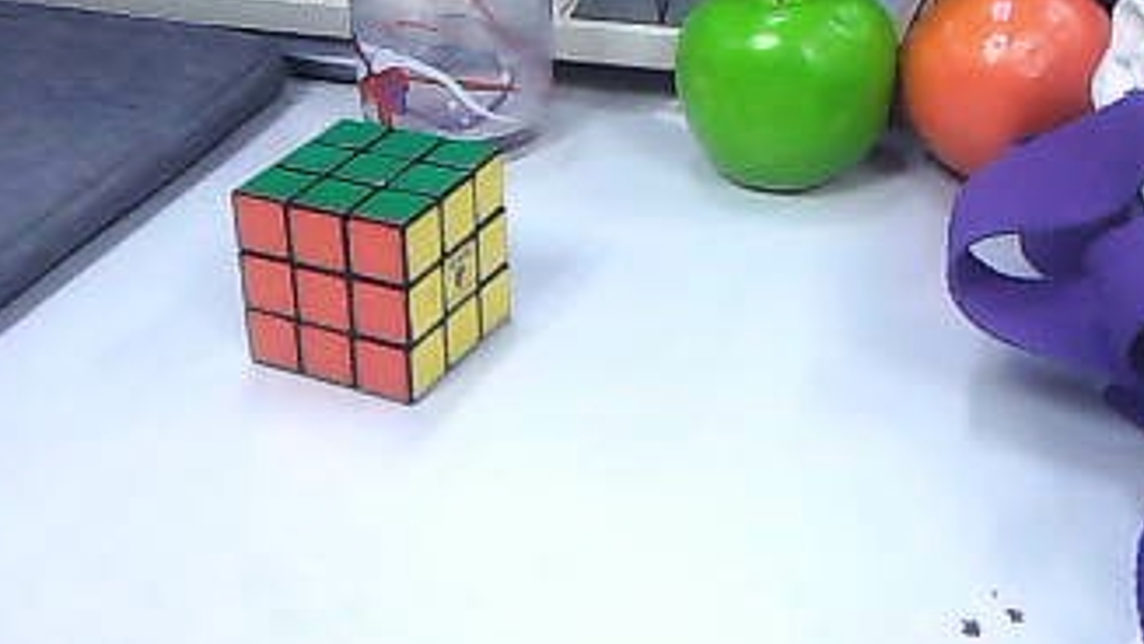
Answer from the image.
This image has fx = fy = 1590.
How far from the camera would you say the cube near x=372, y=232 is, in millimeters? About 434 millimeters.
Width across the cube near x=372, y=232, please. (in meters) Close to 0.079 meters.
